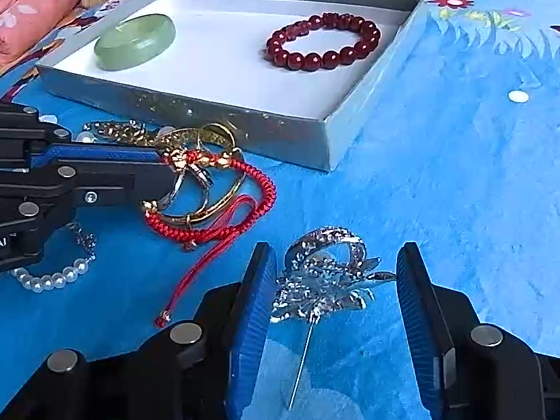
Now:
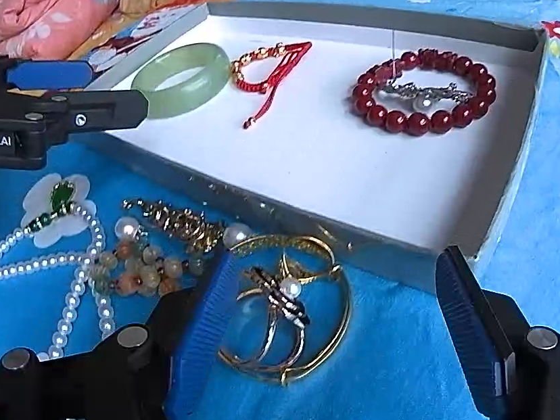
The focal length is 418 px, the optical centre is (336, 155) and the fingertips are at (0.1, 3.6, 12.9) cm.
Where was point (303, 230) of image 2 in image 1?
[212, 119]
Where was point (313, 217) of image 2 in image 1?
[219, 106]
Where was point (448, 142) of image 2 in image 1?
[334, 73]
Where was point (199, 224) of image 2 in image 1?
[140, 131]
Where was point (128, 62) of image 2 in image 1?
[91, 32]
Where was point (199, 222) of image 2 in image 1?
[140, 130]
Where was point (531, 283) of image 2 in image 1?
[386, 163]
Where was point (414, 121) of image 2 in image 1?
[309, 59]
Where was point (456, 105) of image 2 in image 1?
[342, 47]
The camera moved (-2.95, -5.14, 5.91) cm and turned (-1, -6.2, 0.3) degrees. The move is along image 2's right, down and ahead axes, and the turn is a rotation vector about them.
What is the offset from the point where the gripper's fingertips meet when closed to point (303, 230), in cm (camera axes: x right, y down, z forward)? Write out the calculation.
In image 1: (212, 119)
Lens distortion: small
Corrected for the turn = (212, 119) rotated by (1, 6.2, -0.3) degrees = (260, 113)
Disparity in y = 113 - 230 = -117 px
Pixels from centre = 113 - 155 = -42 px
Depth = (focal length * move down - pixels from centre * move ahead) / disparity = (418 * (-5.14) - (-42) * 5.91) / (-117) = (-2148.52 - (-248.22)) / (-117) = -1900.3 / (-117) = 16.2 cm
Right of the camera = (x - centre x) * depth / focal length = (303 - 336) * 16.2 / 418 = -1.3 cm
Down from the camera = (y - centre y) * depth / focal length = (230 - 155) * 16.2 / 418 = 2.9 cm
From the fingertips = (right, down, depth) - fingertips = (-1.3, 2.9, 16.2) - (0.1, 3.6, 12.9) = (-1.4, -0.7, 3.3) cm
Between the fingers? no
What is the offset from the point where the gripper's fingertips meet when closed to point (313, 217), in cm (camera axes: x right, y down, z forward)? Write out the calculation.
In image 1: (219, 106)
Lens distortion: small
Corrected for the turn = (219, 106) rotated by (1, 6.2, -0.3) degrees = (266, 100)
Disparity in y = 100 - 217 = -117 px
Pixels from centre = 100 - 155 = -55 px
Depth = (focal length * move down - pixels from centre * move ahead) / disparity = (418 * (-5.14) - (-55) * 5.91) / (-117) = (-2148.52 - (-325.05)) / (-117) = -1823.47 / (-117) = 15.6 cm
Right of the camera = (x - centre x) * depth / focal length = (313 - 336) * 15.6 / 418 = -0.9 cm
Down from the camera = (y - centre y) * depth / focal length = (217 - 155) * 15.6 / 418 = 2.3 cm
From the fingertips = (right, down, depth) - fingertips = (-0.9, 2.3, 15.6) - (0.1, 3.6, 12.9) = (-1.0, -1.3, 2.7) cm
Between the fingers? no
